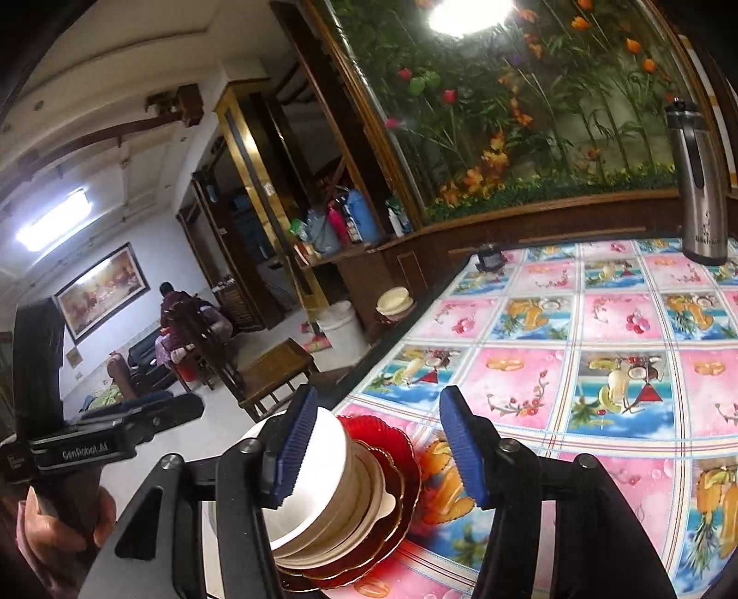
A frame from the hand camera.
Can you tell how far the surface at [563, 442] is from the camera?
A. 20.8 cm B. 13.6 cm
A.

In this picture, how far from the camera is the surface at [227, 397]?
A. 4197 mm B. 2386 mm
B.

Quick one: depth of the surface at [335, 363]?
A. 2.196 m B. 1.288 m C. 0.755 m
A.

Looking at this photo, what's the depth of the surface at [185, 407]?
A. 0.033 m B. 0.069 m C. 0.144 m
C.

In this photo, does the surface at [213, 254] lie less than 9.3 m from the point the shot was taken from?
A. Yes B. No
A.

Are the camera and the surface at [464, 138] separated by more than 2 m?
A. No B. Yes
A.

